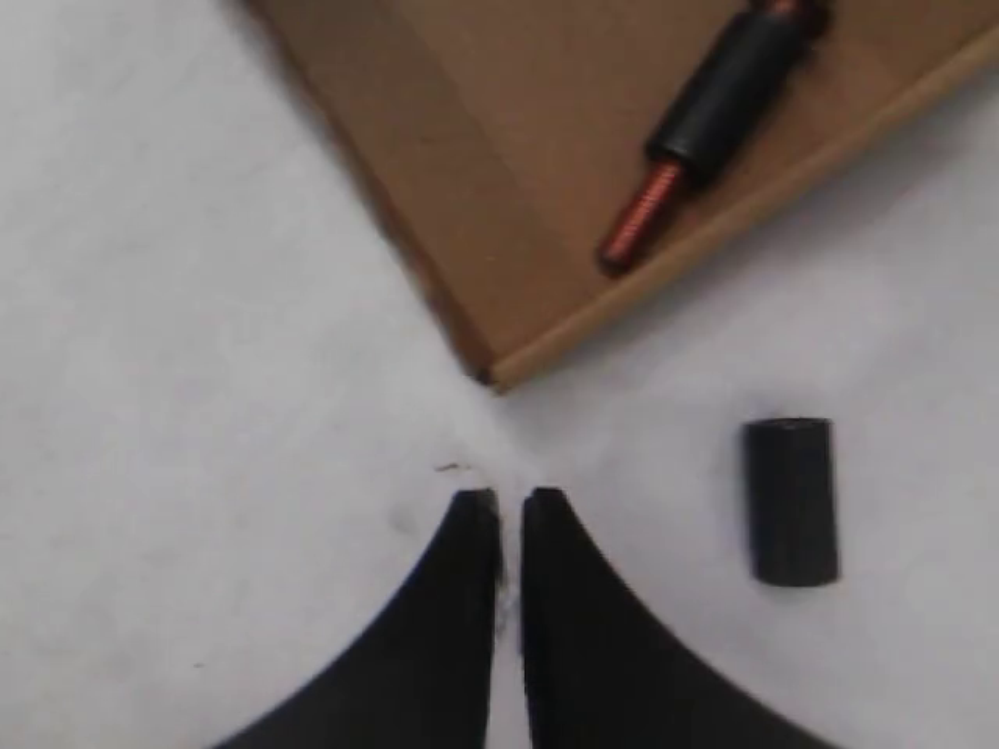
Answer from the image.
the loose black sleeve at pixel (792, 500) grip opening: 20 millimetres
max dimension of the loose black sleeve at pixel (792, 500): 36 millimetres
